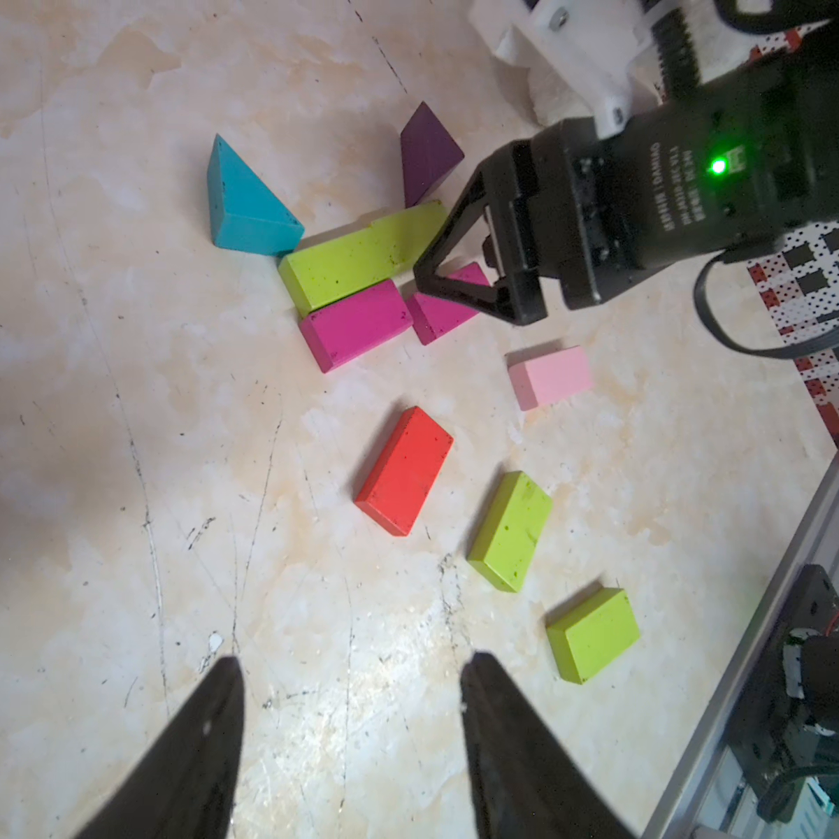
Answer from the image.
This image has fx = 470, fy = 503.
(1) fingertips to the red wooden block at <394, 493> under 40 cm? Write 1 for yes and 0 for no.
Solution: 1
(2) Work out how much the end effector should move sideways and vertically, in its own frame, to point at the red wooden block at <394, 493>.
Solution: right 2.1 cm, down 5.6 cm
